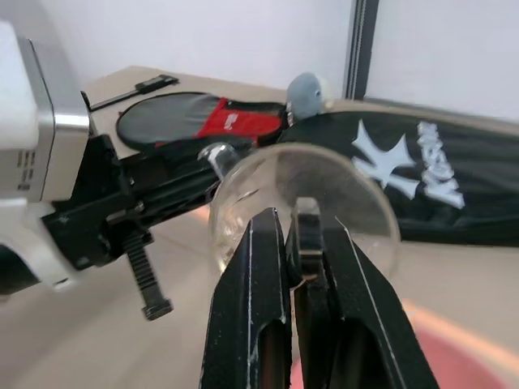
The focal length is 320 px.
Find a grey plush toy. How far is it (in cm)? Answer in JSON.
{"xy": [309, 96], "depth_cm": 44.9}
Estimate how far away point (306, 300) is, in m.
0.065
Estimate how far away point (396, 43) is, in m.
0.625
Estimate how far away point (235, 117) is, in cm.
47.5
